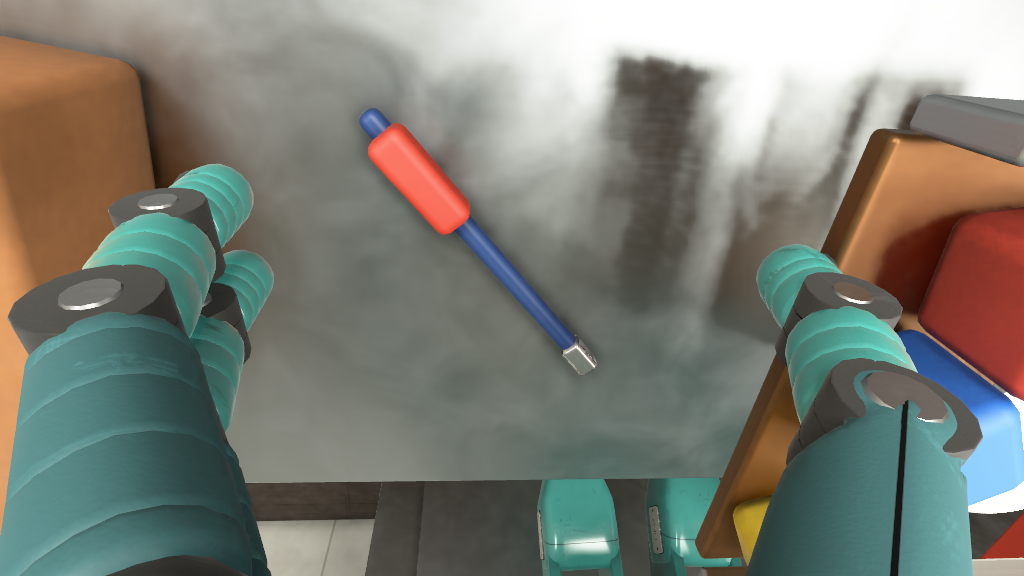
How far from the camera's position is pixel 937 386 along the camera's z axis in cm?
7.9

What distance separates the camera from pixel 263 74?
0.197m

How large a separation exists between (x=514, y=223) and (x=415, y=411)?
13.2cm

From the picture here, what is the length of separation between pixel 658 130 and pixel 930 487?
18.4cm

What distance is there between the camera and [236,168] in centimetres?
21.5

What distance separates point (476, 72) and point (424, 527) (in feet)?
3.400

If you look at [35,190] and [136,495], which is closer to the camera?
[136,495]

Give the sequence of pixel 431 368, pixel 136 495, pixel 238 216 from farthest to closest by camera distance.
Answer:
1. pixel 431 368
2. pixel 238 216
3. pixel 136 495

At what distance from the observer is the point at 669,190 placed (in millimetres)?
235

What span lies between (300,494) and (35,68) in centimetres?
168.7

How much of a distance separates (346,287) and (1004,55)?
31.2 cm

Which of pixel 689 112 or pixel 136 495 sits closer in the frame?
pixel 136 495

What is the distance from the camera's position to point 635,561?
1010 millimetres

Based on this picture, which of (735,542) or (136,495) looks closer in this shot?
(136,495)

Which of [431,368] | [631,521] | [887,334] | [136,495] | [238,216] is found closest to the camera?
[136,495]

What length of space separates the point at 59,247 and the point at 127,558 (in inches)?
6.81

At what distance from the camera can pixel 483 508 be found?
1088 millimetres

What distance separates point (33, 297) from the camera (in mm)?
67

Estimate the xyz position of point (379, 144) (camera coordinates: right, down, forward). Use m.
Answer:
(-0.052, -0.057, 0.197)

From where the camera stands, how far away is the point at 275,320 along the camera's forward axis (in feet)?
0.839

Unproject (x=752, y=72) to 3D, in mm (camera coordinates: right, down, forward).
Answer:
(101, -91, 210)

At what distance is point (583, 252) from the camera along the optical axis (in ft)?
0.814

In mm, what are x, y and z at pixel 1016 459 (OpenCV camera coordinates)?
(117, 40, 116)
